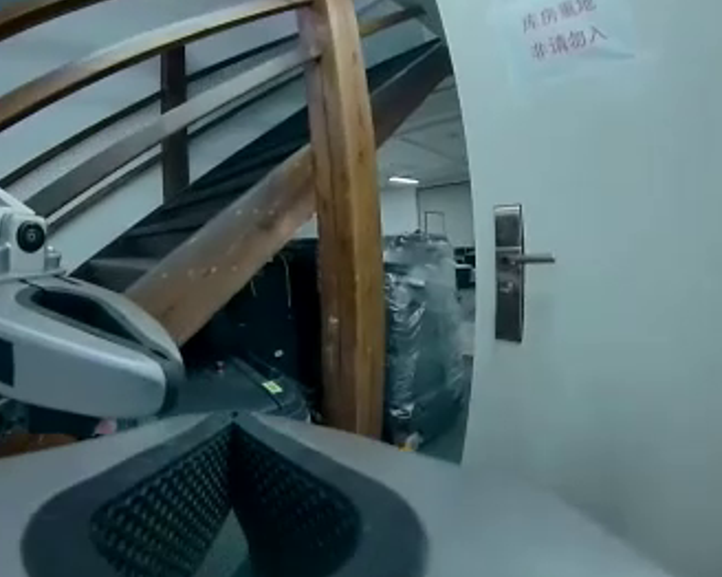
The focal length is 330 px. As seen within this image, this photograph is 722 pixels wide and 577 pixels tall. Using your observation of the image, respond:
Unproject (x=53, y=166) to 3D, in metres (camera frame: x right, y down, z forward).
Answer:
(-1.749, -0.716, 1.310)

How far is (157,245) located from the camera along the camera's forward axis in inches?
48.93

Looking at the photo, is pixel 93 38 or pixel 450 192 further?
pixel 450 192

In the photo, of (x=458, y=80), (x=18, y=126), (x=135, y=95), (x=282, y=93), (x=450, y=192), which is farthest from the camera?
(x=450, y=192)

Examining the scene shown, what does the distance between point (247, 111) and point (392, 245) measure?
1.553m

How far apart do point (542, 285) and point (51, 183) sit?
1117mm

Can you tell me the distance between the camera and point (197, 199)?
1414mm

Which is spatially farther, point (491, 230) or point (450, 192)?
point (450, 192)

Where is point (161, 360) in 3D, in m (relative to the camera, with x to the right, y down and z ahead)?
(-0.074, 0.029, 0.111)

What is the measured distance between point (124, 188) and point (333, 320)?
1639 mm

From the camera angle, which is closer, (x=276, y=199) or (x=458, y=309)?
(x=276, y=199)

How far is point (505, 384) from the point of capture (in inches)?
37.03

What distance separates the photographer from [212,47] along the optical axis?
6.376 ft

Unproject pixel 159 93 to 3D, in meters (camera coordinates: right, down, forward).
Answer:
(-1.288, -1.342, 1.736)

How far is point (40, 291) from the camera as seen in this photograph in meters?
0.114

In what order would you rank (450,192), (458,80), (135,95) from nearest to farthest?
(458,80) < (135,95) < (450,192)

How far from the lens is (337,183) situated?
1030 millimetres

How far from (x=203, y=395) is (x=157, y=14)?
2587 mm

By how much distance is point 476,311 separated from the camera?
3.176 ft

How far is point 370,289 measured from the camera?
1.114m

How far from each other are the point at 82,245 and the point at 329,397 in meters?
1.675

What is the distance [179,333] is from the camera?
76.5 centimetres

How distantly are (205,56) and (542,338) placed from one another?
2.607m
